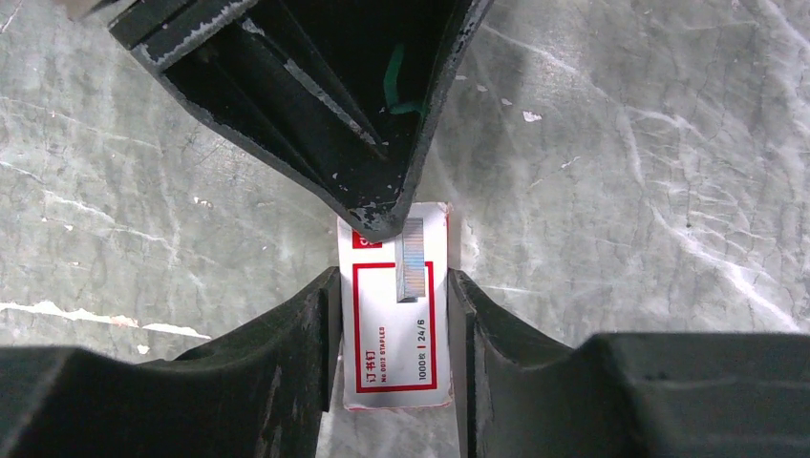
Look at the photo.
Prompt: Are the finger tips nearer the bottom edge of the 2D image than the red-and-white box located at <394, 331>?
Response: no

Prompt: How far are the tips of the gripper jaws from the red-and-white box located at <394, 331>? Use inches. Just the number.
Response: 0.8

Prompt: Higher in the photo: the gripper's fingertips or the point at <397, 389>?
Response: the gripper's fingertips

